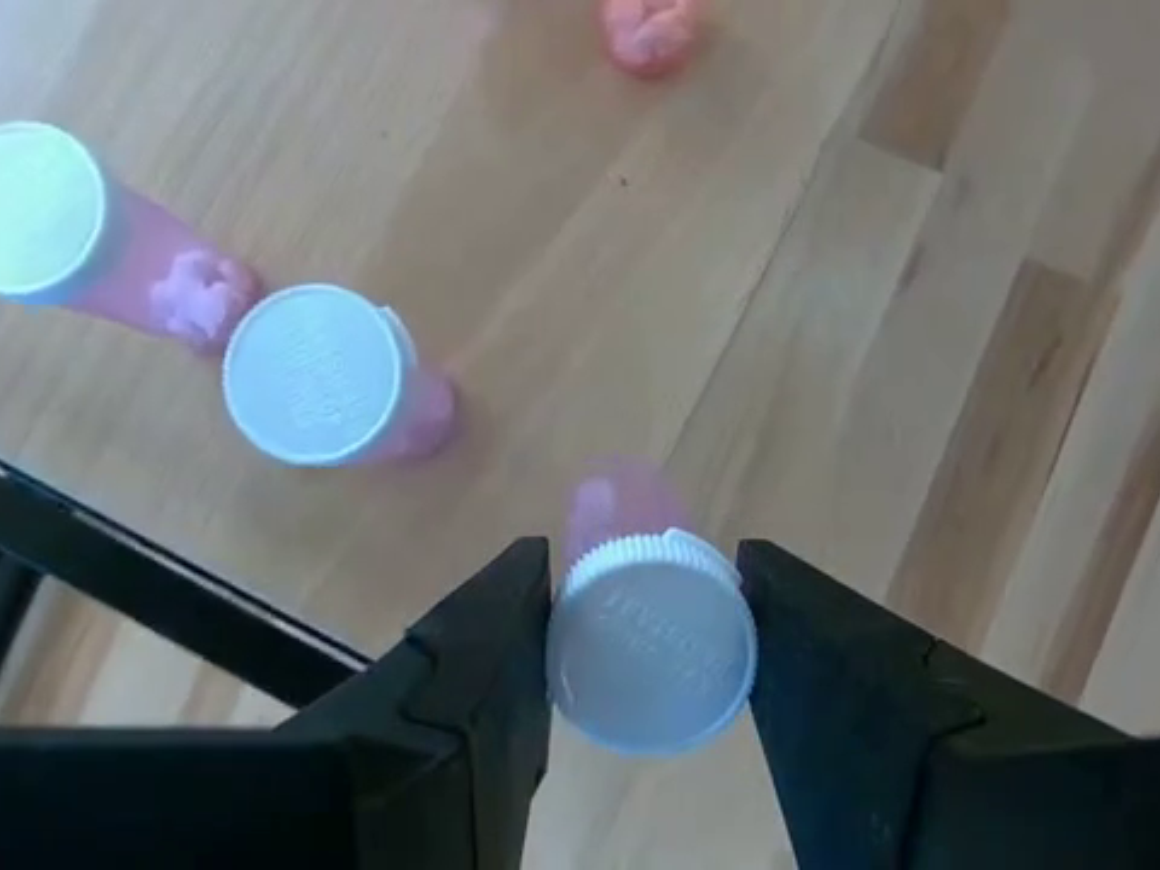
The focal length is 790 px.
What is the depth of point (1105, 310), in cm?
32.3
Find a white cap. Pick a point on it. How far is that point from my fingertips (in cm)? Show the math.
Where the fingertips would meet: at (657, 578), depth ≈ 11.0 cm
White cap: at (653, 631), depth ≈ 8.8 cm
Forward = object depth - fingertip depth = 8.8 - 11.0 = -2.2 cm
Right of the fingertips ≈ -0.2 cm
Down from the fingertips ≈ 0.2 cm
Total distance = sqrt(forward^2 + right^2 + down^2) = sqrt((-2.2)^2 + (-0.2)^2 + 0.2^2) = 2.2 cm
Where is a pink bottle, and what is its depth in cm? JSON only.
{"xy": [51, 238], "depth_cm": 11.3}
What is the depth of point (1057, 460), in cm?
32.1
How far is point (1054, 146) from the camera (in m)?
0.326
